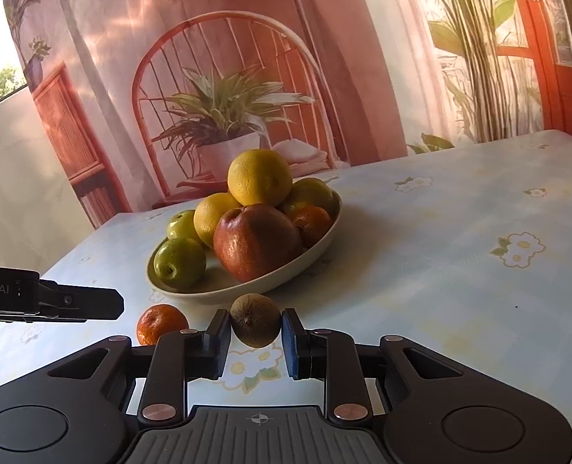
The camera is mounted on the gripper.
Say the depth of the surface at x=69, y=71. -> Approx. 57.9 cm.
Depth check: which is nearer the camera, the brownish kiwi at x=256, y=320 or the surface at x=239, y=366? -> The brownish kiwi at x=256, y=320.
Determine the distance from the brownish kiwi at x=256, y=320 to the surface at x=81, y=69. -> Approx. 75.7 cm.
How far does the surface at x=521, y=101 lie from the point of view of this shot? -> Approx. 42.2 cm.
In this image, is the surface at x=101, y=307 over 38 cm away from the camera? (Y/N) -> N.
